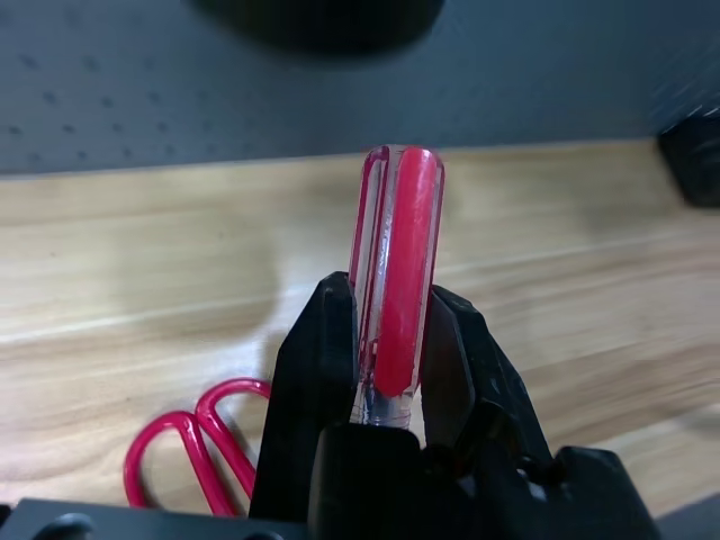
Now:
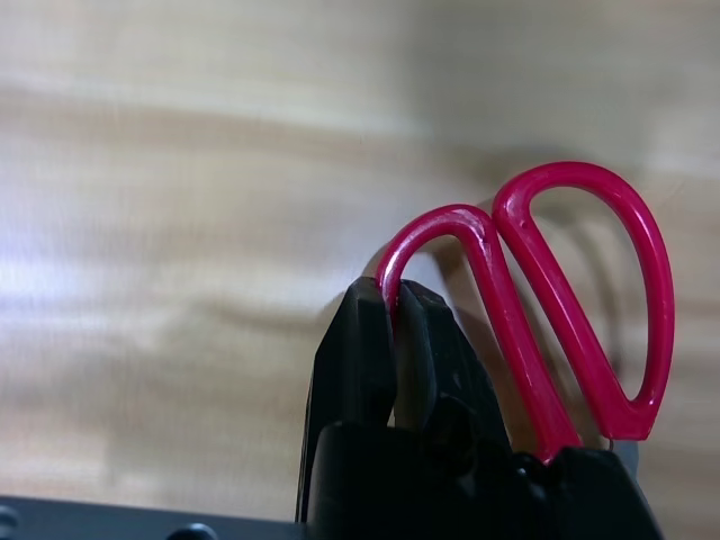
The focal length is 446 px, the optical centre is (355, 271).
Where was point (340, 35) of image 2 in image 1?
[84, 297]
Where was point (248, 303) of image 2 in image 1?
[49, 474]
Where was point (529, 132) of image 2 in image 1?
[205, 324]
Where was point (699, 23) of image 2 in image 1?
[290, 239]
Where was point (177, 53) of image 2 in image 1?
out of view
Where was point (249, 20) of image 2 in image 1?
[23, 303]
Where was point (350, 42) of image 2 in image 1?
[91, 300]
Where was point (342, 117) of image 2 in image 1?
[93, 346]
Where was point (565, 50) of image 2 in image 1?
[219, 272]
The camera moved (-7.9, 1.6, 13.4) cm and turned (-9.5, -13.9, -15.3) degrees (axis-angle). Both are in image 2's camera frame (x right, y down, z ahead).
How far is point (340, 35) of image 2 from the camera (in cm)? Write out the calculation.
In image 1: (84, 297)
Lens distortion: small
Corrected for the turn = (84, 297) rotated by (9.5, 13.9, 15.3) degrees = (223, 172)
Disparity in y = 172 - 35 = 137 px
Pixels from centre = 172 - 271 = -99 px
Depth = (focal length * move down - pixels from centre * move ahead) / disparity = (446 * 1.6 - (-99) * 13.4) / 137 = (713.6 - (-1326.6)) / 137 = 2040.2 / 137 = 14.9 cm
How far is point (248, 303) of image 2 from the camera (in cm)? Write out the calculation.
In image 1: (49, 474)
Lens distortion: small
Corrected for the turn = (49, 474) rotated by (9.5, 13.9, 15.3) degrees = (171, 313)
Disparity in x = 171 - 248 = -77 px
Pixels from centre = 171 - 355 = -184 px
Depth = (focal length * move right - pixels from centre * move ahead) / disparity = (446 * (-7.9) - (-184) * 13.4) / (-77) = (-3523.4 - (-2465.6)) / (-77) = -1057.8 / (-77) = 13.7 cm
